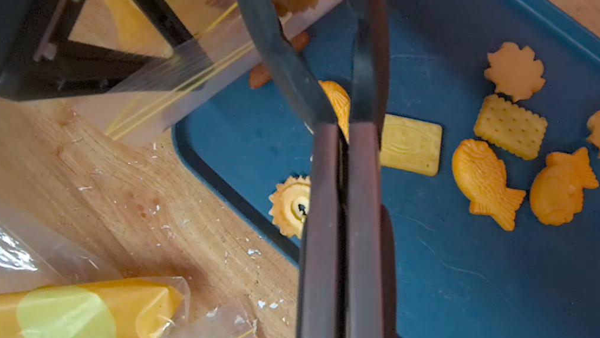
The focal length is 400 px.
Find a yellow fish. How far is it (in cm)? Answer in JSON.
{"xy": [479, 168], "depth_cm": 27.3}
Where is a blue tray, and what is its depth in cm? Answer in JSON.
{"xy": [522, 308], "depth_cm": 27.2}
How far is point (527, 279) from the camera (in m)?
0.28
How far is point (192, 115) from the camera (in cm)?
28.8
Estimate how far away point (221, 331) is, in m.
0.26
